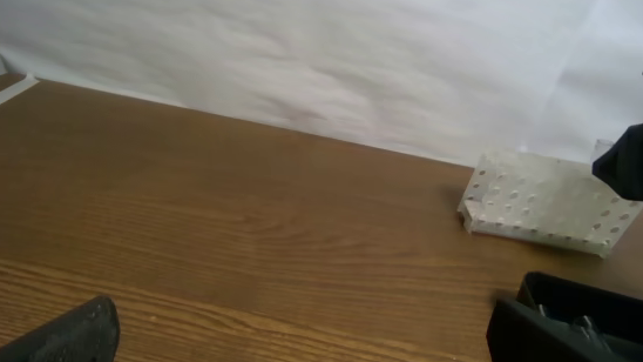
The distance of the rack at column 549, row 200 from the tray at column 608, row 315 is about fourteen centimetres.
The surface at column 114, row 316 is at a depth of ten centimetres.
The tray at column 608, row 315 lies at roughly thirty-five centimetres from the camera.
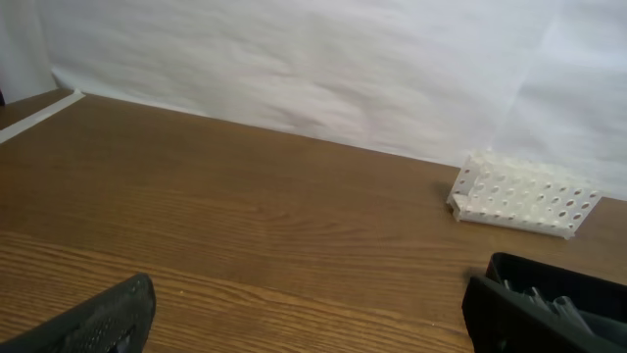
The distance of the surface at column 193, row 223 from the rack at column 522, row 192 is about forty-four centimetres.
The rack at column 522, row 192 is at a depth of forty-four centimetres.
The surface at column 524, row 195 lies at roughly forty-four centimetres from the camera.
